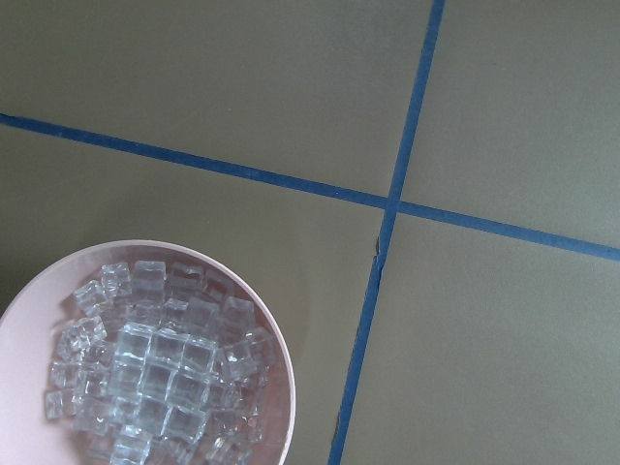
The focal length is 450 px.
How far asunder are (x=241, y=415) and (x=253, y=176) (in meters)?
0.19

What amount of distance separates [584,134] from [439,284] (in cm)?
17.6

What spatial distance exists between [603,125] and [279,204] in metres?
0.28

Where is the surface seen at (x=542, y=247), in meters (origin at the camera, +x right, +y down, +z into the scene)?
(0.195, 0.014, 0.376)

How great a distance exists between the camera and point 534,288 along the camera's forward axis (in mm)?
376

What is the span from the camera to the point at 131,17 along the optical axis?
385mm

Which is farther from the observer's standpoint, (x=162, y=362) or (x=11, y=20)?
(x=11, y=20)

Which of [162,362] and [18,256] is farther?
[18,256]

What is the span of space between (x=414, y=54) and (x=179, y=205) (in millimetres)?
237

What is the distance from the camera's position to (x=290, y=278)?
0.38 metres

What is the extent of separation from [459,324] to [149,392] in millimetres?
250

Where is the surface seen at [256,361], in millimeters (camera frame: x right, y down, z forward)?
(-40, 95, 326)

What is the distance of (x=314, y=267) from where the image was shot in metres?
0.38

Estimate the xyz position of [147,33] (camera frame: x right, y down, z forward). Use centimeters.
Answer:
(-14.0, -17.0, 38.4)

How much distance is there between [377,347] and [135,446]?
0.657 feet

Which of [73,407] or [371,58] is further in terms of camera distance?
[371,58]

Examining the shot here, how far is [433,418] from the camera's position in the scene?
0.38m

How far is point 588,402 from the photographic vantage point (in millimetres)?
375

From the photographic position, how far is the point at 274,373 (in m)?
0.33

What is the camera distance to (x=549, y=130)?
14.83 inches

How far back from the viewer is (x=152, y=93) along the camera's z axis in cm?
38.3
